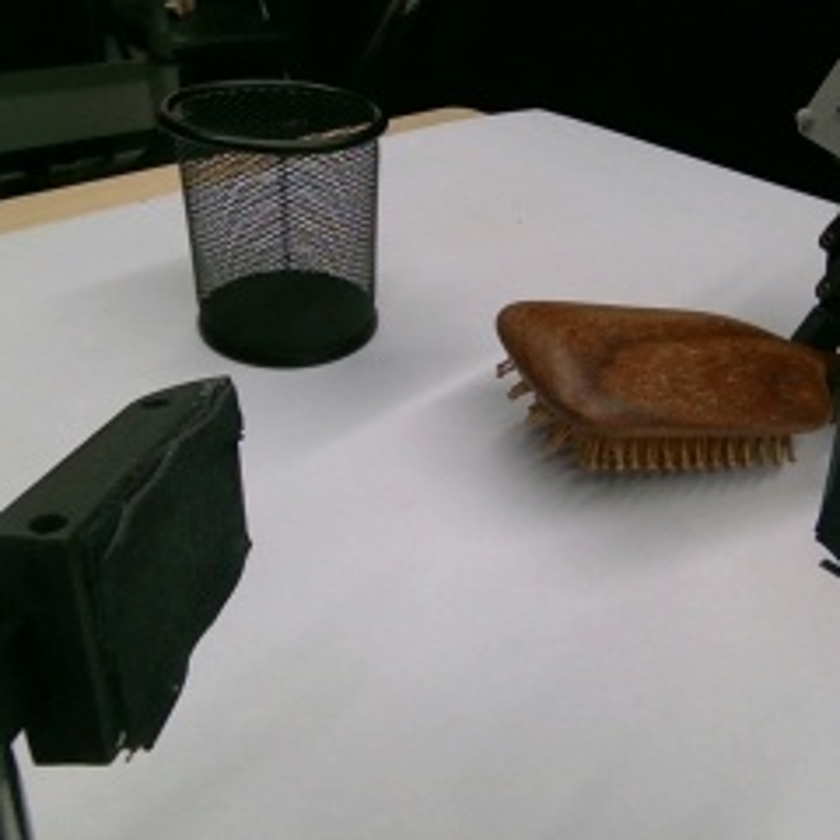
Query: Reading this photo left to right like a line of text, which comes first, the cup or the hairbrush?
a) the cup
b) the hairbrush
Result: a
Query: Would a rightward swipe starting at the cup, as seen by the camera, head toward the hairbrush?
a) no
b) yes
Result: b
